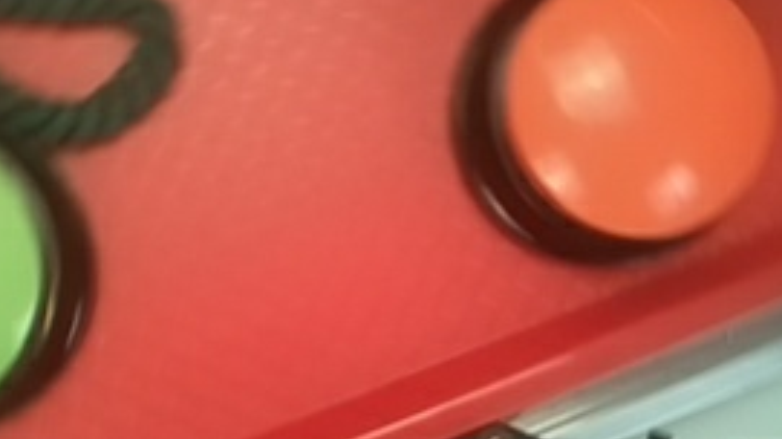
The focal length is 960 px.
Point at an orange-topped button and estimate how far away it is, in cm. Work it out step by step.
Pixel: (621, 93)
Edges: (471, 109), (774, 109)
Span in pixels = 774 - 471 = 303 px
True span ~ 7.9 cm
Distance = focal length * true span / span in pixels = 960 * 7.9 / 303 = 25.0 cm
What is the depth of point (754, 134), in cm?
24.6
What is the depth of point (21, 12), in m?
0.261
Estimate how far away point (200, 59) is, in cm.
26.8
